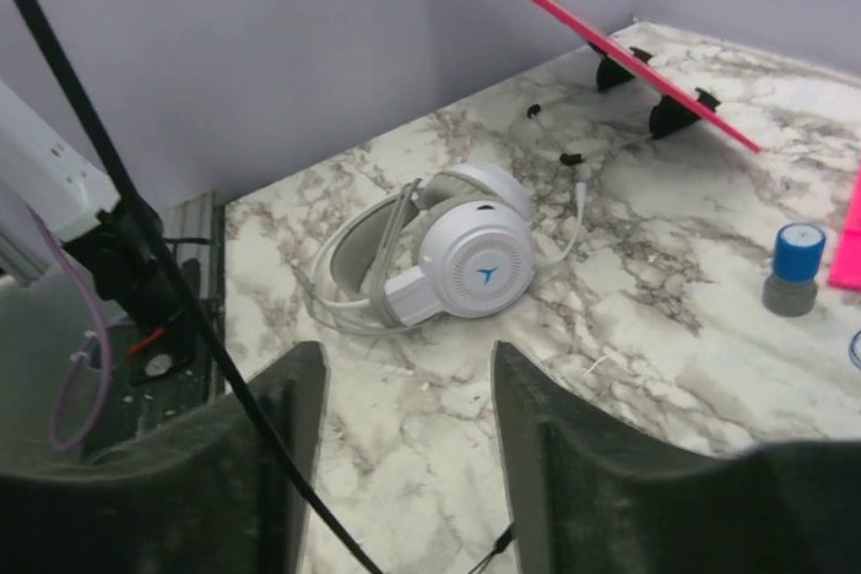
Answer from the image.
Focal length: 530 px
Operator: How far ahead of the fingertips, in the direction they point, is the white-grey headphones at 469,261?
[a] 18.9 in [b] 29.3 in [c] 12.2 in [d] 7.8 in
Robot: [d] 7.8 in
Operator: What advance is still needed to bring the fingertips level with the blue-capped cylinder at 799,261?
[a] 9.7 in [b] 6.0 in
Robot: [b] 6.0 in
Operator: Lateral offset, tool tip to the blue-capped cylinder at 799,261?
[a] left 9.9 in [b] right 9.9 in
Robot: [b] right 9.9 in
Operator: Relative to my fingertips, how far to the side is the white-grey headphones at 469,261?
[a] right 1.5 in [b] left 1.5 in
Robot: [a] right 1.5 in
